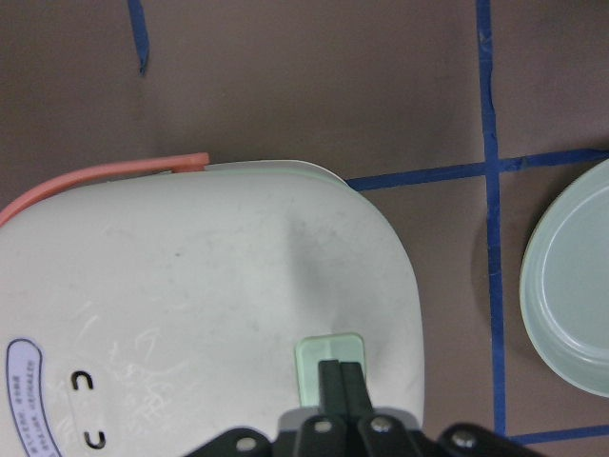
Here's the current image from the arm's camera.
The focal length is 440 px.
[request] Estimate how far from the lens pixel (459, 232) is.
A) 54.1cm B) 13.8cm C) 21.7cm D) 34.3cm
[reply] D) 34.3cm
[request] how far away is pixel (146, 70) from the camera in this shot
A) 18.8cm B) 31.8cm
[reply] B) 31.8cm
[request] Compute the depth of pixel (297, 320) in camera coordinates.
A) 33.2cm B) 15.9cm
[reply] B) 15.9cm
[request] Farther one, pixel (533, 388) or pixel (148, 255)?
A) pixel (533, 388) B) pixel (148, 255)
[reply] A) pixel (533, 388)
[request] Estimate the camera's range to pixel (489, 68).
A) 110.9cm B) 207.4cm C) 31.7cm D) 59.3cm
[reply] C) 31.7cm
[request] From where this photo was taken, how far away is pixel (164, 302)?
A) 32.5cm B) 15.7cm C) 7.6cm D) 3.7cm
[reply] B) 15.7cm
